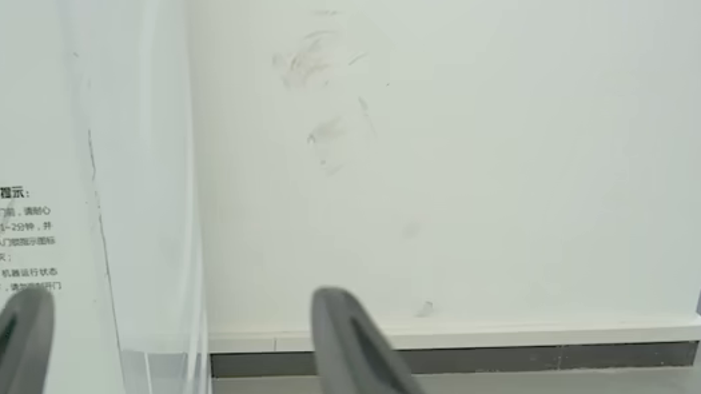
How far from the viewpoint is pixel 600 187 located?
955 mm

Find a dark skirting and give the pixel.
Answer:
[457, 358]

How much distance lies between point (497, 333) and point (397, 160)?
0.292m

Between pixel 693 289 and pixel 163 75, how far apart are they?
0.827 metres

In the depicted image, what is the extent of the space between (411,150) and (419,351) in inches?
11.69

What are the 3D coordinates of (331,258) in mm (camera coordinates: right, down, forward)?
(-27, 85, 941)

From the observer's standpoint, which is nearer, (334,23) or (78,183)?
(78,183)

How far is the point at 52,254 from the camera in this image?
247 millimetres

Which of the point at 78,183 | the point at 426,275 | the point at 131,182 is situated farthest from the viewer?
the point at 426,275

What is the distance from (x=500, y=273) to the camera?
0.975m

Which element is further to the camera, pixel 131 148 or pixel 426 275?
pixel 426 275

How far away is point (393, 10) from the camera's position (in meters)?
0.852

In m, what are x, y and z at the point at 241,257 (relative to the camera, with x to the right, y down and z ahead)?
(-0.152, 0.083, 0.927)

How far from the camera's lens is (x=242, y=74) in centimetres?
85.1

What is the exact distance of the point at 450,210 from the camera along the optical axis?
938 millimetres

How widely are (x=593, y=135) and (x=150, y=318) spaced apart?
0.716m

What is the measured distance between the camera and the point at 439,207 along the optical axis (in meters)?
0.935

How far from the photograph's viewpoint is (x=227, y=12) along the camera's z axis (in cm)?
82.6
